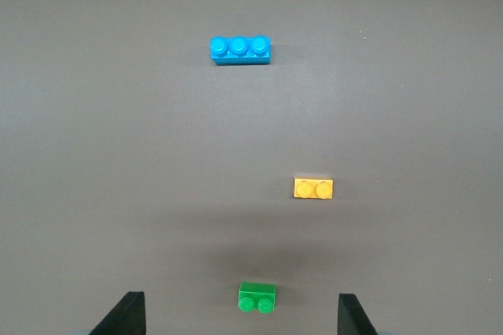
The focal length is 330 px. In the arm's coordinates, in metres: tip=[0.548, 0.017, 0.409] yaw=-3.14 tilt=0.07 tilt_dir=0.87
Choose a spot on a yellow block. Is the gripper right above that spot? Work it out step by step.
Yellow block: pixel (308, 188)
Where the gripper would land: (268, 179)
Gap right in the picture ≈ 0.067 m
Gap up in the picture ≈ -0.009 m
Picture right, in the arm's axes = (cos(yaw), sin(yaw)) = (cos(-3.14), sin(-3.14)) = (-1.000, -0.002)
Picture up, in the arm's axes = (-sin(yaw), cos(yaw)) = (0.002, -1.000)
Move = gap right × picture right + gap up × picture up = 0.067 × (-1.000, -0.002) + (-0.009) × (0.002, -1.000) = (-0.067, 0.009) m
New position = tip + move = (0.548, 0.017) + (-0.067, 0.009) = (0.481, 0.026) m
Distance to move = √((-0.067)² + 0.009²) = 0.068 m
Lined up (within 0.02 m)? 0.068 ≥ 0.02, so no
